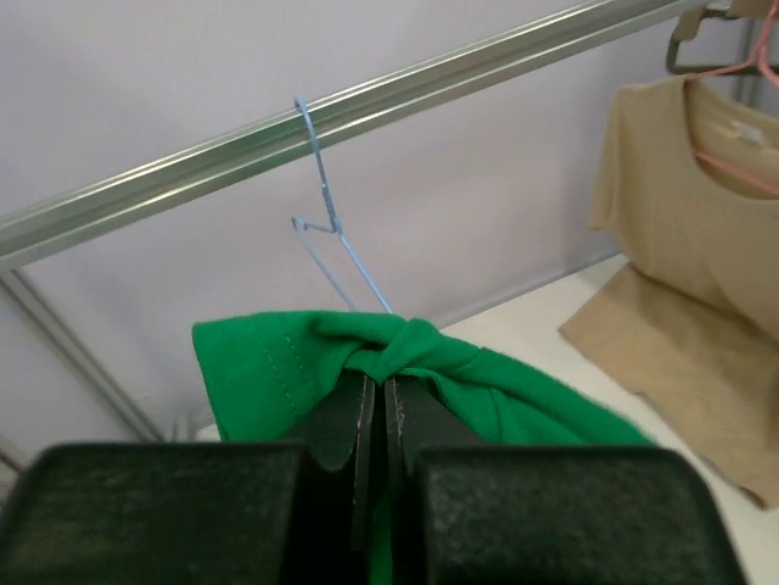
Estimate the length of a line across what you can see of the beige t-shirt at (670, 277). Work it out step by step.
Actual span ≈ 42.8 cm
Edge pixels: (670, 79), (670, 422)
Span in the image = 422 − 79 = 343 px
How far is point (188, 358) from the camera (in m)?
0.799
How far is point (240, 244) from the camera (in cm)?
72.2
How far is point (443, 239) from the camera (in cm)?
82.4
